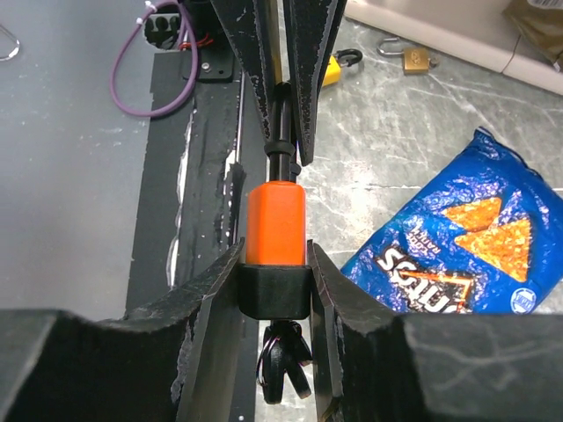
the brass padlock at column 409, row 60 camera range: 18.2 inches
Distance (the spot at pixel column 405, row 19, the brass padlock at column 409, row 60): 2.1 inches
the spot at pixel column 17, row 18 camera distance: 20.4 inches
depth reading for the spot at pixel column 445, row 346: 1.3 inches
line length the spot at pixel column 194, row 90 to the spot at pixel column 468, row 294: 16.4 inches
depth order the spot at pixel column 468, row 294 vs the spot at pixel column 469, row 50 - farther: the spot at pixel column 469, row 50
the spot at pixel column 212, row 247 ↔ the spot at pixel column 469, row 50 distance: 16.5 inches
